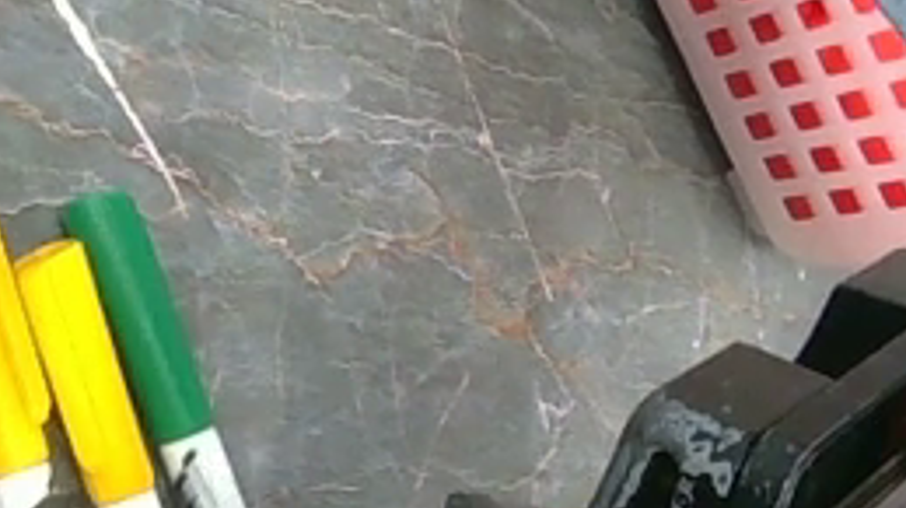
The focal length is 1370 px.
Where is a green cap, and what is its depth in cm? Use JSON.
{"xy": [106, 222], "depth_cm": 21.5}
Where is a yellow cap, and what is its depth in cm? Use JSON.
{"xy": [50, 275], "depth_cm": 21.0}
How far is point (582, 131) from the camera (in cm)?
30.0
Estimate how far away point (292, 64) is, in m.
0.256
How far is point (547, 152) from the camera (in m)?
0.292
